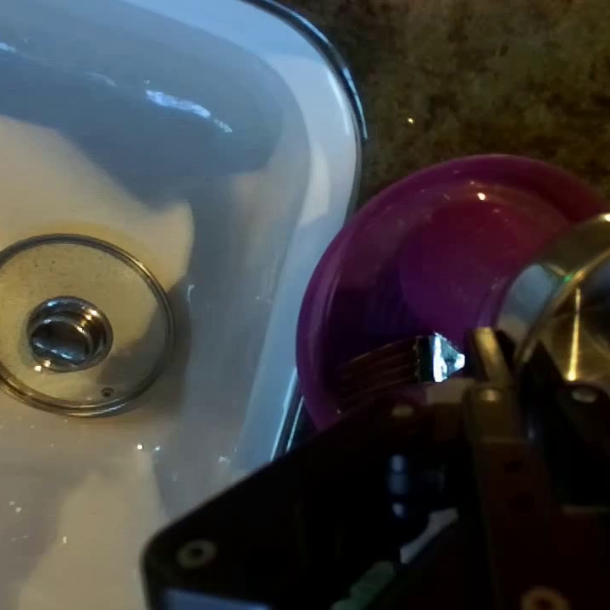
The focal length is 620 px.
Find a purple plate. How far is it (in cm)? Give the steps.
Position in the image: (424, 259)
Endpoints: (298, 369), (552, 166)
Apparent span = sqrt((552 - 298)**2 + (369 - 166)**2) = 325 px
Actual span ~ 15.5 cm
Depth = focal length * actual span / apparent span = 620 * 15.5 / 325 = 29.6 cm
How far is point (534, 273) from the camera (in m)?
0.165
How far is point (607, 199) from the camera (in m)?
0.330
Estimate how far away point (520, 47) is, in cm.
29.2
